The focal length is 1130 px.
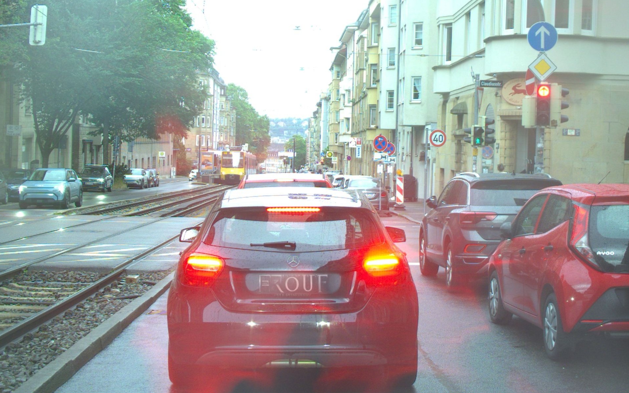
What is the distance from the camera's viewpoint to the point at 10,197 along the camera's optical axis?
150 feet

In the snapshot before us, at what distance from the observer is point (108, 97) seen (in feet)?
208

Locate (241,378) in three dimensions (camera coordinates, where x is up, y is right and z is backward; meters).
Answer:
(-1.22, -0.50, -7.64)

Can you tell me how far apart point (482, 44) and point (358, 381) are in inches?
1406

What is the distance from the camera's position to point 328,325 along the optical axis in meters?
7.54

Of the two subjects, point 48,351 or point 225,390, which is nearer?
point 225,390

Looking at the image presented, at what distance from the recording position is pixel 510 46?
114ft

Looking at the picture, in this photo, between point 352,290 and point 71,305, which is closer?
point 352,290

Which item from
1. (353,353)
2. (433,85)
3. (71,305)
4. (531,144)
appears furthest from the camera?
(433,85)

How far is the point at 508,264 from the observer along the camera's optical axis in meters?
11.4

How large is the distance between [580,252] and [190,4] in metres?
71.8

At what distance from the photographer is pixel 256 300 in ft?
25.0

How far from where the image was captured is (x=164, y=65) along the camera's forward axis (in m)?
59.6

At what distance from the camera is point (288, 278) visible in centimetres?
763

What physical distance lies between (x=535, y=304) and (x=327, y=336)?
323 centimetres

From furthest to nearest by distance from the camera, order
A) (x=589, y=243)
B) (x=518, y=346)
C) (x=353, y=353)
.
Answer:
(x=518, y=346), (x=589, y=243), (x=353, y=353)

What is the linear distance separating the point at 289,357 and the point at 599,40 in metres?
28.4

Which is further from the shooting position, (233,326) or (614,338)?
(614,338)

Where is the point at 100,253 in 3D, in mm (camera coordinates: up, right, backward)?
(-984, -3701, -19540)

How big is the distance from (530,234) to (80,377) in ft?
16.1

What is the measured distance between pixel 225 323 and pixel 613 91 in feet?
94.0

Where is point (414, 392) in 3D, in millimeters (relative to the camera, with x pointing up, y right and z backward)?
(-1339, 687, -7769)

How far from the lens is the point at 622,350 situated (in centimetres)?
909
